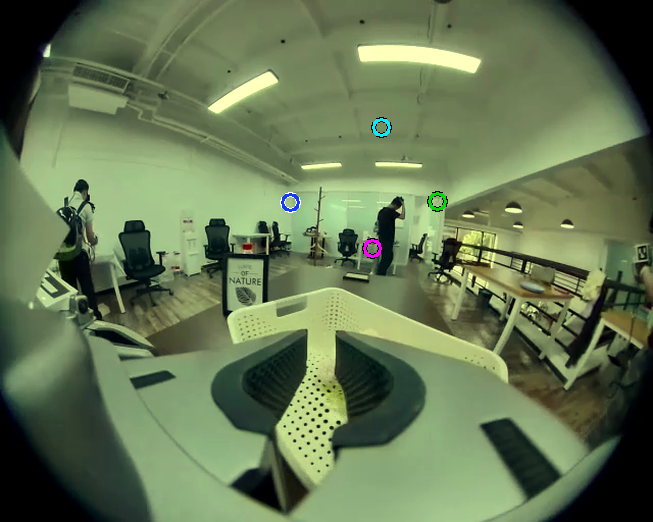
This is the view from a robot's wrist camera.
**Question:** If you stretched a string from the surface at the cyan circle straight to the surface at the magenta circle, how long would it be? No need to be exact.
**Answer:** 3.1m

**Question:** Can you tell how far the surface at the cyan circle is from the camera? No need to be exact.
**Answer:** 3.0m

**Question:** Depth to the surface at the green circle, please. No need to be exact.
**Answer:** 4.0m

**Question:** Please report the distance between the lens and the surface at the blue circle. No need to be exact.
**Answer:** 5.8m

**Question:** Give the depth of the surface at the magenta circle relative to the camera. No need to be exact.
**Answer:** 4.1m

